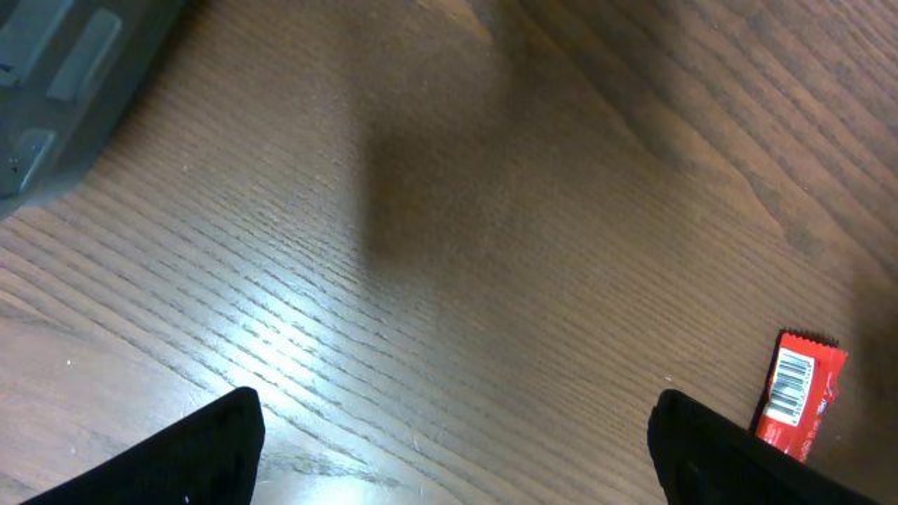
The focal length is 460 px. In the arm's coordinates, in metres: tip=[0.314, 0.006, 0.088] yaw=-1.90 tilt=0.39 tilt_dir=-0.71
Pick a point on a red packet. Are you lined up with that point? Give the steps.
Red packet: at (803, 380)
Where the gripper would land: (414, 308)
Offset right in the picture ≈ 0.189 m
Offset up in the picture ≈ -0.039 m
Picture right, in the arm's axes = (cos(yaw), sin(yaw)) = (cos(-1.90), sin(-1.90)) = (-0.323, -0.946)
Picture up, in the arm's axes = (-sin(yaw), cos(yaw)) = (0.946, -0.323)
Move = offset right · picture right + offset up · picture up = 0.189 · (-0.323, -0.946) + (-0.039) · (0.946, -0.323) = (-0.098, -0.166) m
Target = tip + move = (0.314, 0.006) + (-0.098, -0.166) = (0.216, -0.160) m
Distance to move = √((-0.098)² + (-0.166)²) = 0.193 m
Lined up (within 0.02 m)? 0.193 ≥ 0.02, so no
